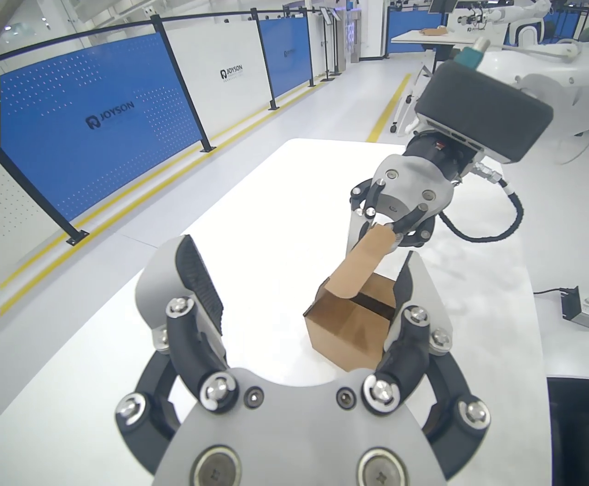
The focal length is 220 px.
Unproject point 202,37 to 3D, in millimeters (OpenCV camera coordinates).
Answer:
(-938, -1992, 2000)

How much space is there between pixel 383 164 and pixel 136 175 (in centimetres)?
221.8

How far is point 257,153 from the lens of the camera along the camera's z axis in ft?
7.160

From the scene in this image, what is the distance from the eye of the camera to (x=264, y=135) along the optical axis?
2.480m

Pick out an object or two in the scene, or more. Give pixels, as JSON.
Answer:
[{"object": "carton", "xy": [354, 331]}]

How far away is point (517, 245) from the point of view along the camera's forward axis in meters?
0.329

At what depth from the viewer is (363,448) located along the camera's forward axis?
0.048 meters

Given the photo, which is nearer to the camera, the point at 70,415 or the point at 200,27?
the point at 70,415

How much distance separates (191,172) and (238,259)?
205.3 centimetres

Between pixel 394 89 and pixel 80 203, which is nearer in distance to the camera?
pixel 80 203

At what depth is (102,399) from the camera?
25.2 centimetres

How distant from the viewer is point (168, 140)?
197.2cm

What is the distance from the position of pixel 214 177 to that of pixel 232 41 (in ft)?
5.516

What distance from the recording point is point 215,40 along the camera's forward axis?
2.127 meters

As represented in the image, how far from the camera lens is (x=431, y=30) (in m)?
1.857

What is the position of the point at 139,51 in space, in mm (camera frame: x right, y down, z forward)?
(-1242, -1487, 1574)

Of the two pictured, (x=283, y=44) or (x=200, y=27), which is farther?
(x=283, y=44)

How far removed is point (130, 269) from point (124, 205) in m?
0.809
